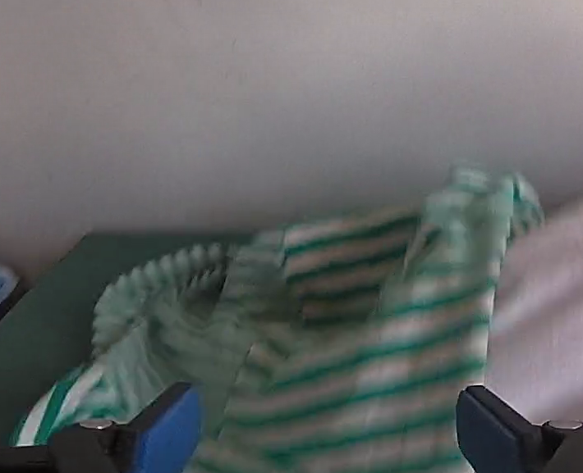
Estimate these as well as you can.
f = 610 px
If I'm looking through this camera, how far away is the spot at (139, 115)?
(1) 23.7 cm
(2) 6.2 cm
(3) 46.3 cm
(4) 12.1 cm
3

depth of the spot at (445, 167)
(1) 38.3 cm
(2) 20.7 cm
1

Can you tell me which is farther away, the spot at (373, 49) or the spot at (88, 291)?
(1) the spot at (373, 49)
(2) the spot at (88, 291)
2

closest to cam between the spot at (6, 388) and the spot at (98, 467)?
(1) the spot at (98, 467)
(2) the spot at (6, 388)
1

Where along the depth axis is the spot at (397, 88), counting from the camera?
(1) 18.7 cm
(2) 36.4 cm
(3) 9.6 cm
2

